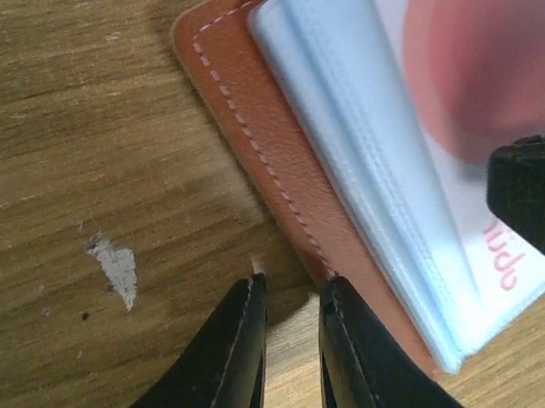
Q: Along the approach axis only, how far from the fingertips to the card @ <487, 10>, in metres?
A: 0.03 metres.
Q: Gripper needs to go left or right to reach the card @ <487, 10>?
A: Right.
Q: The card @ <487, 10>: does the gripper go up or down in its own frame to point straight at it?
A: Up.
